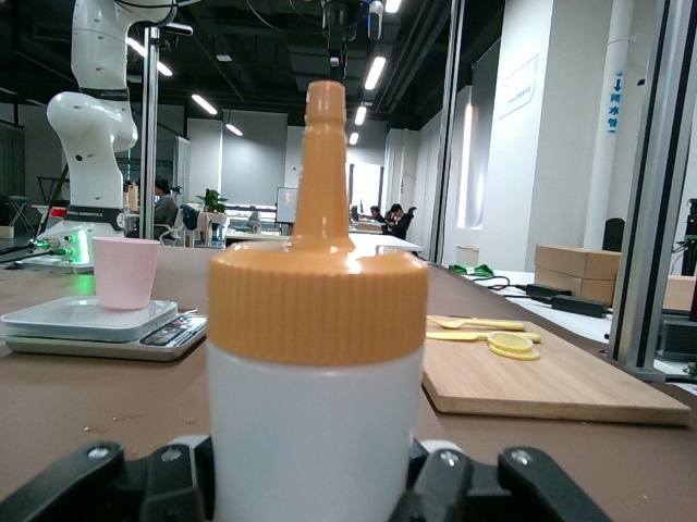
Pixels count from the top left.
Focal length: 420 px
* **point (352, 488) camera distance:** 0.092 meters
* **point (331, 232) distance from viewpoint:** 0.100 meters
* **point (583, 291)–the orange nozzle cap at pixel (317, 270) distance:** 1.124 meters
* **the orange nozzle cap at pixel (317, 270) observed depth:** 0.088 meters
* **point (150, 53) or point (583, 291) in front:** point (583, 291)
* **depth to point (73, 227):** 0.963 meters
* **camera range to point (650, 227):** 0.508 meters
